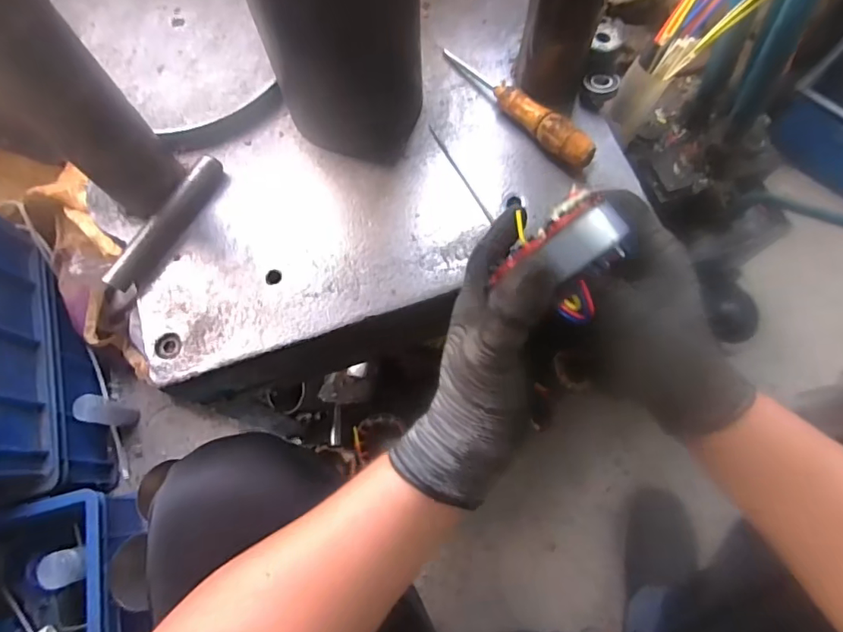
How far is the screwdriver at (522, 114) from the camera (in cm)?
47.2
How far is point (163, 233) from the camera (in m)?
0.425
